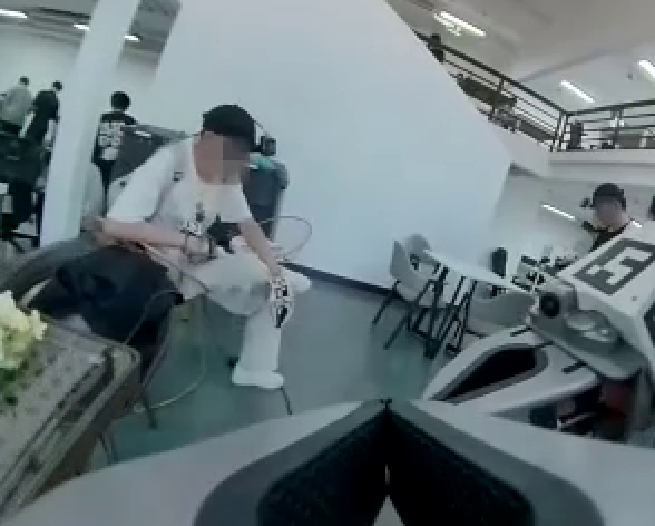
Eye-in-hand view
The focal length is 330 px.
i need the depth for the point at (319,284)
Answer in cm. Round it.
359 cm

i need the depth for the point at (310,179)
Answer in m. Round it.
3.40 m

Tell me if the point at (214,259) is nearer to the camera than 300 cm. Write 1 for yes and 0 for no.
1

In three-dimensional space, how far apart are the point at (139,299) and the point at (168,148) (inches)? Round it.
22 in

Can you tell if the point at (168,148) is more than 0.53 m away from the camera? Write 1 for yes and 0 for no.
1

